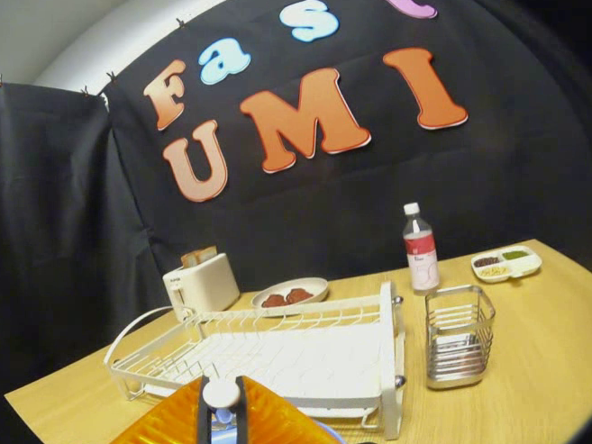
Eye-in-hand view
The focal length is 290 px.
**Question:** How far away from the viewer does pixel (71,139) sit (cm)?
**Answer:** 97.8 centimeters

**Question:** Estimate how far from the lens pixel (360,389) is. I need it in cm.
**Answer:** 30.9 centimeters

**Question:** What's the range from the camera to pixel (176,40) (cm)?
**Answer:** 101.9 centimeters

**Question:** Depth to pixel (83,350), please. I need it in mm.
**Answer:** 791 millimeters

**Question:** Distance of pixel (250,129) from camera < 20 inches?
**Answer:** No

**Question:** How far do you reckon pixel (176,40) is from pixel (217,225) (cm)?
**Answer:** 100.6 centimeters

